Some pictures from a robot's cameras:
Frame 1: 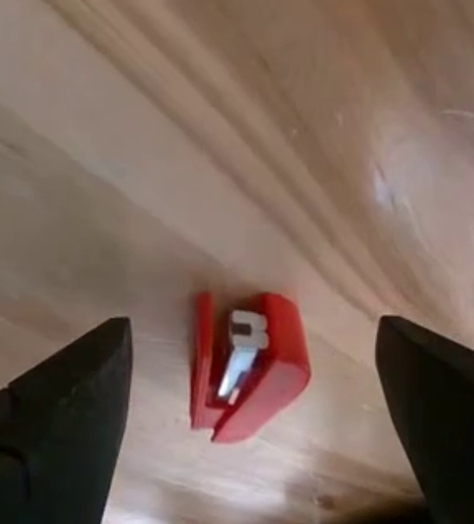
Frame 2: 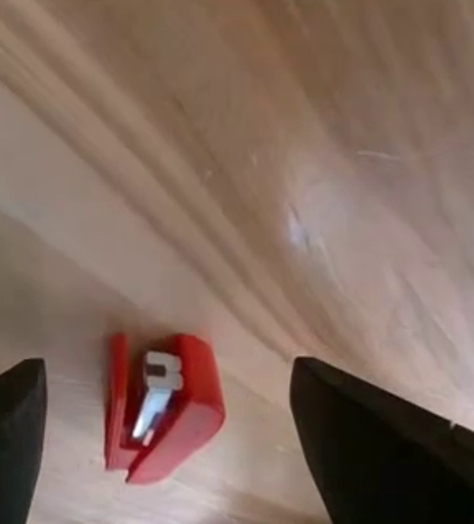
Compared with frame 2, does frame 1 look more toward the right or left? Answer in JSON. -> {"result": "left"}
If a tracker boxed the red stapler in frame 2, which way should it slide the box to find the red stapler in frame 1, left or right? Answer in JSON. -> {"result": "right"}
